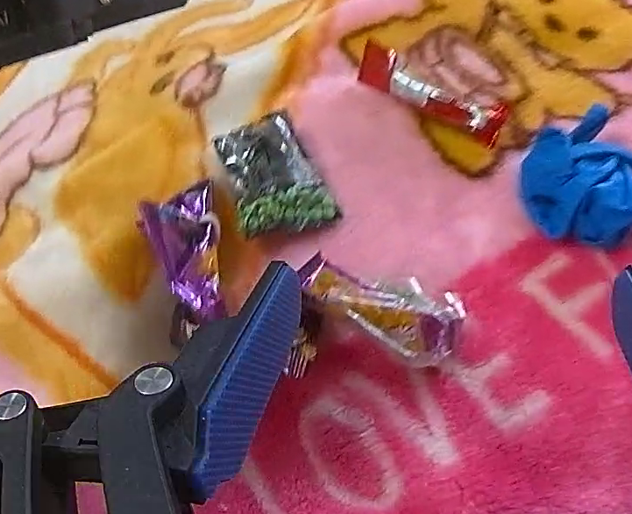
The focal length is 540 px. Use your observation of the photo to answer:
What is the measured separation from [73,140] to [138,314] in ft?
0.610

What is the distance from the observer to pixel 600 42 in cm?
29.8

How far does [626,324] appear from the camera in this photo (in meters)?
0.099

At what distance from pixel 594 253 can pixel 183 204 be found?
0.204 meters

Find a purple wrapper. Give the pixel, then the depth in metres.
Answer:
[189,255], 0.252 metres

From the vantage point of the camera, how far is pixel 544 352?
0.667 feet

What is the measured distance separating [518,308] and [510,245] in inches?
1.39

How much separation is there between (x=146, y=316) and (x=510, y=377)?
175 mm

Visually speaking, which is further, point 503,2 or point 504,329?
point 503,2

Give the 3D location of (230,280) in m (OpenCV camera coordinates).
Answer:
(-0.043, 0.012, 0.267)

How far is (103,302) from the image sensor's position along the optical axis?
0.918ft

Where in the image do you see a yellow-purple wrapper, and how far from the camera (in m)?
[391, 308], 0.212 m

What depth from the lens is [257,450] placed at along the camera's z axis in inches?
8.43

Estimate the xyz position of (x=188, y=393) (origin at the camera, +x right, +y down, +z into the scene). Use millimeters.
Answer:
(-22, 24, 89)

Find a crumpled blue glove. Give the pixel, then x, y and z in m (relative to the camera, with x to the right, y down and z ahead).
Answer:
[584, 179], at (0.116, -0.031, 0.211)

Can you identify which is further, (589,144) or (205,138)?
(205,138)

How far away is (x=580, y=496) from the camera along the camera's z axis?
6.82 inches

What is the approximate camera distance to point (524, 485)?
0.179 metres

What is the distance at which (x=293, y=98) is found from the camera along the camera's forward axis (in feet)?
1.106

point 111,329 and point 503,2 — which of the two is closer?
point 111,329

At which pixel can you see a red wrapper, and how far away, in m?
(430, 91), 0.283 m
